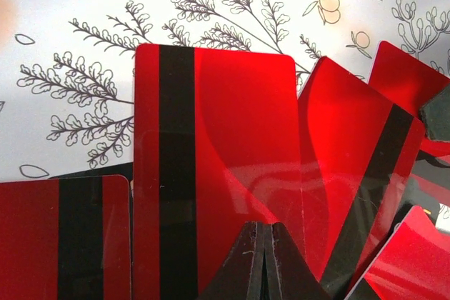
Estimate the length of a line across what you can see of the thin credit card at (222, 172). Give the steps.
Physical span ≈ 5.3 cm
Edges: (134, 172), (299, 172)
Apparent span = 299 - 134 = 165 px
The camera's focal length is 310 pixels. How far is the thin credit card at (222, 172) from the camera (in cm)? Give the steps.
Depth = focal length × physical span / apparent span = 310 × 5.3 / 165 = 10.0 cm
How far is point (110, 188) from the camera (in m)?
0.09
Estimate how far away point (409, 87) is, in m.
0.13
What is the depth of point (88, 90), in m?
0.09
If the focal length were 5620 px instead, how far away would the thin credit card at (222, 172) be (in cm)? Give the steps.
Depth = focal length × physical span / apparent span = 5620 × 5.3 / 165 = 180.5 cm
